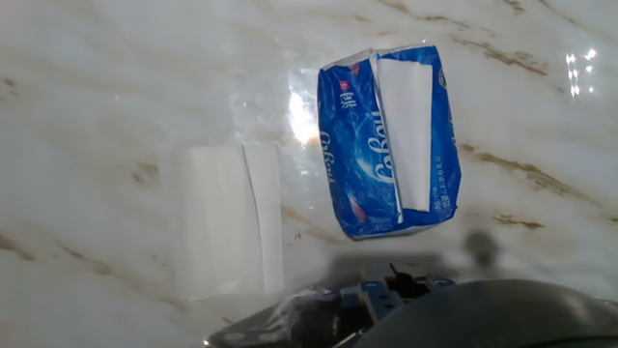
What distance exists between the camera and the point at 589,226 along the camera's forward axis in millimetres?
389

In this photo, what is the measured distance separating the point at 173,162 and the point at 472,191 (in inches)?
10.55

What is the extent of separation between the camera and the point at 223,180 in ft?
1.277

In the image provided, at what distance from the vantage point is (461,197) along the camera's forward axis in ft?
1.281

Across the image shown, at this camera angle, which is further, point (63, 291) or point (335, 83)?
point (63, 291)

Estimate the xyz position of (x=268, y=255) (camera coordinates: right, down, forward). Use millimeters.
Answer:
(-41, 70, 390)

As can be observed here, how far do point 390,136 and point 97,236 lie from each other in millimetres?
271

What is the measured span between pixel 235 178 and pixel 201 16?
0.148 metres

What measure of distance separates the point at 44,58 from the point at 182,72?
0.124m

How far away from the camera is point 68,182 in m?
0.391

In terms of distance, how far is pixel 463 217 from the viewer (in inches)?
15.37

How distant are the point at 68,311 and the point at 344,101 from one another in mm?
305

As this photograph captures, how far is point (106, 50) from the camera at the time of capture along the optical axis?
393 millimetres

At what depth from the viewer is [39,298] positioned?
390 millimetres

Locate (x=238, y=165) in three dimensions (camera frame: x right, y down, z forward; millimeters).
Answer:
(-68, -10, 390)

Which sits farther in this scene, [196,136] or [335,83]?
[196,136]

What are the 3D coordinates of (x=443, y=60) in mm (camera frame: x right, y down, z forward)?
(115, -104, 391)

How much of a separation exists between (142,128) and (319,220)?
0.178 m

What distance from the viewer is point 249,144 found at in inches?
15.42

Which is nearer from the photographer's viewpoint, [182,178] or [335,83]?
[335,83]

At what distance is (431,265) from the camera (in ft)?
1.280
